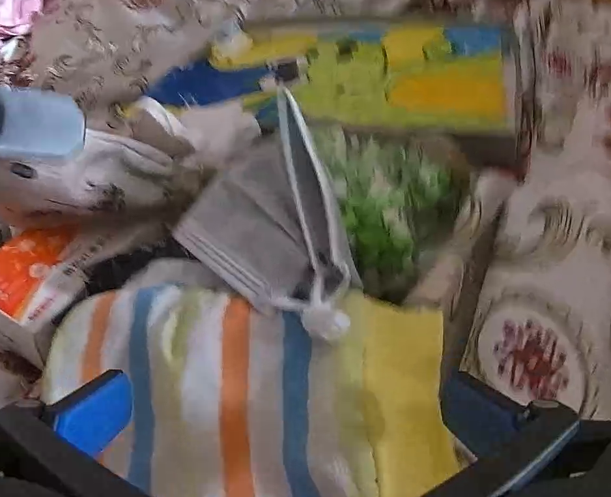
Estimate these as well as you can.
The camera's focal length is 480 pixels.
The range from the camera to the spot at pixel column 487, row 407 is 10.0 cm.
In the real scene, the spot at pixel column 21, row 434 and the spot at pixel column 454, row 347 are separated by 19.5 cm, point to point.
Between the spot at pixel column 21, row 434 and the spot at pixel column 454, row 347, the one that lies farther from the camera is the spot at pixel column 454, row 347.
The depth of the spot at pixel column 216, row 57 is 56.4 cm.
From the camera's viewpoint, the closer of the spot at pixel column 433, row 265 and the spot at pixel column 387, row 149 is the spot at pixel column 433, row 265.
